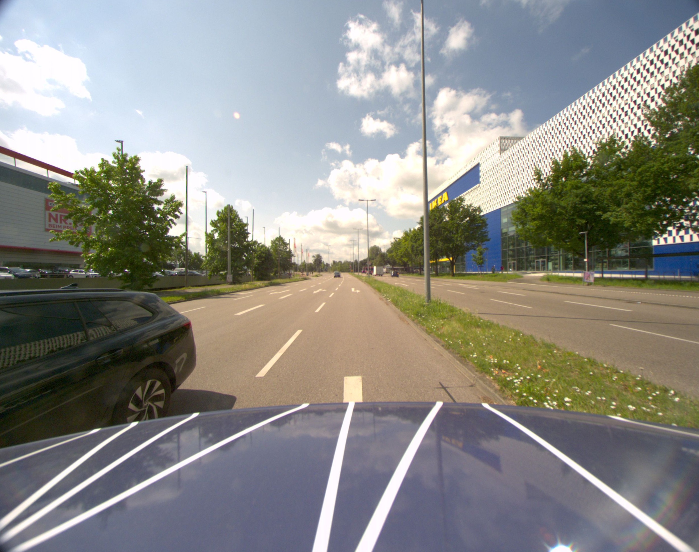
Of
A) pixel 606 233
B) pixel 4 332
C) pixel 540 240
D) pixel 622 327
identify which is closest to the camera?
pixel 4 332

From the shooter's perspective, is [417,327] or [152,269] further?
[152,269]

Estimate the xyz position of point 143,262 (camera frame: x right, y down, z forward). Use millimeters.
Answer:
(-14967, -973, 19038)

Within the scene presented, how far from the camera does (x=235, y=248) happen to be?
34677mm

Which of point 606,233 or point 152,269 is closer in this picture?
point 152,269

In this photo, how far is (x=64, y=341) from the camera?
6.68 feet

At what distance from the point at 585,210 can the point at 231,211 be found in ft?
127

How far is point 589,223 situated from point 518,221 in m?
6.76

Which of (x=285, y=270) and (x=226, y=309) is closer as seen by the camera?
(x=226, y=309)

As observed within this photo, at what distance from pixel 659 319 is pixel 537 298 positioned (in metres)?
6.22

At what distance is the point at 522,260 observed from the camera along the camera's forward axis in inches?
2942

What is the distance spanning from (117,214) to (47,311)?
21.6 m

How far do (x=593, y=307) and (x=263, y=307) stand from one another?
588 inches

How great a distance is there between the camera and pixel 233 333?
24.0 feet

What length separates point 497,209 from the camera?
203 ft

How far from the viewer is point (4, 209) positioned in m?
56.5

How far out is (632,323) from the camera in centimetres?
791

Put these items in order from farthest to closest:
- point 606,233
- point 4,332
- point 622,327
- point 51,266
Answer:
1. point 51,266
2. point 606,233
3. point 622,327
4. point 4,332

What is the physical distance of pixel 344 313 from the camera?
33.2ft

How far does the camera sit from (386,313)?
9814 mm

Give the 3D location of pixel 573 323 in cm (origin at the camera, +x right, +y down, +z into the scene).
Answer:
(683, 144, 787)

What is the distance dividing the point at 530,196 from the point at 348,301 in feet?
92.6

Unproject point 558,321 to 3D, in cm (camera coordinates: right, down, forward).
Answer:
(670, 144, 827)
